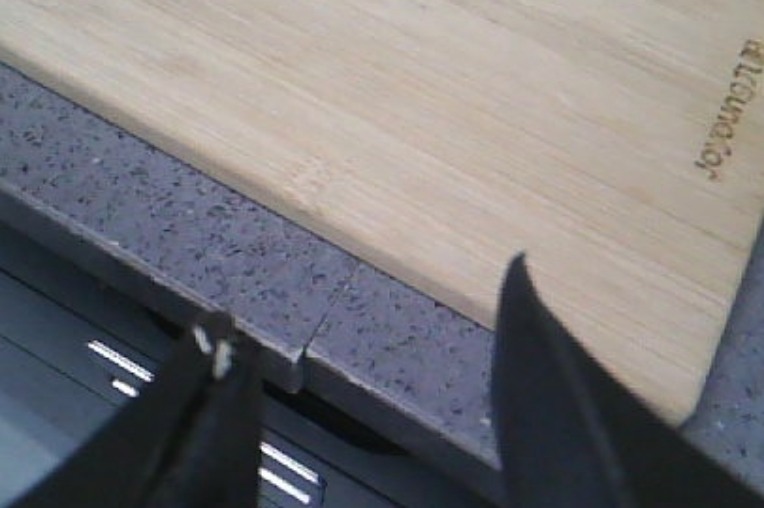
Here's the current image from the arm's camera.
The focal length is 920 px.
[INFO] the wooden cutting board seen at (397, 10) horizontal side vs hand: Right.
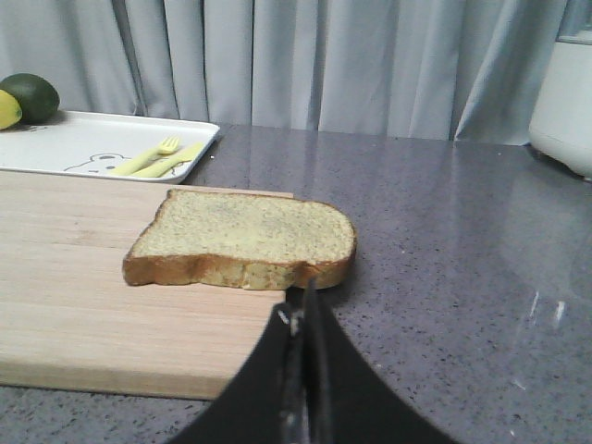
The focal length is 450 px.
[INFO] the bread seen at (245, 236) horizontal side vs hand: Left.
